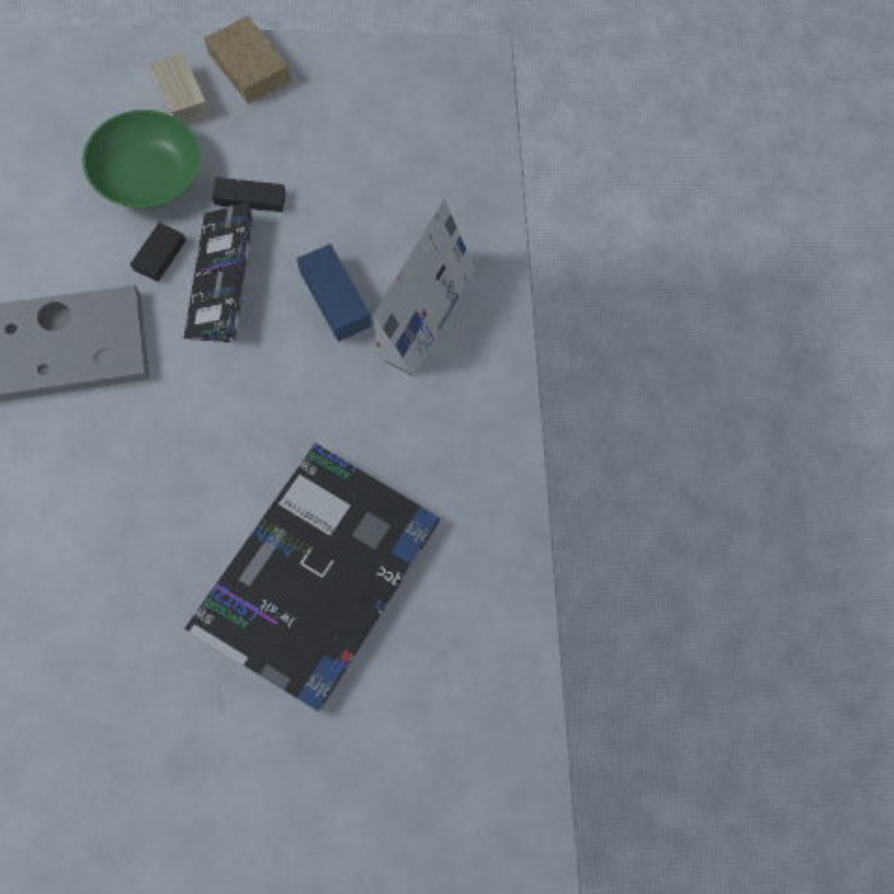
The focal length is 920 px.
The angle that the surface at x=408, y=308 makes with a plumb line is 21 degrees.
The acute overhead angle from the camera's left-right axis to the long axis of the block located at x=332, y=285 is 62 degrees.
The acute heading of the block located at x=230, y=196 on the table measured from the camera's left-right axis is 4 degrees.
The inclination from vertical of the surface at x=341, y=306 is 90 degrees.
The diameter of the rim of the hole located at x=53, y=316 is 3 cm.
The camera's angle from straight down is 17 degrees.
